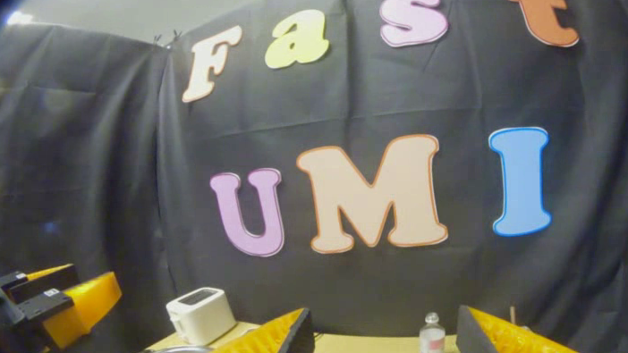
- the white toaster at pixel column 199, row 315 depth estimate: 30 in
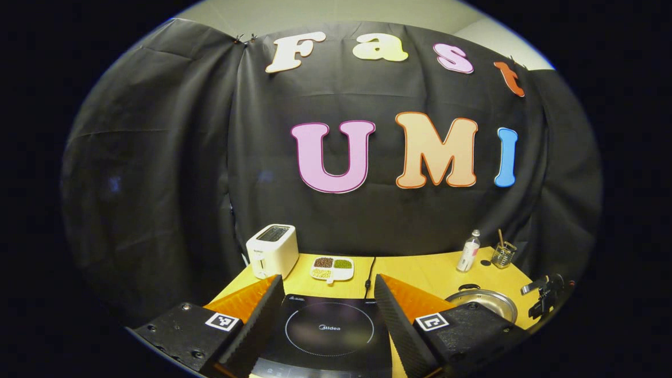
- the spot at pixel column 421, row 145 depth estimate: 21 in
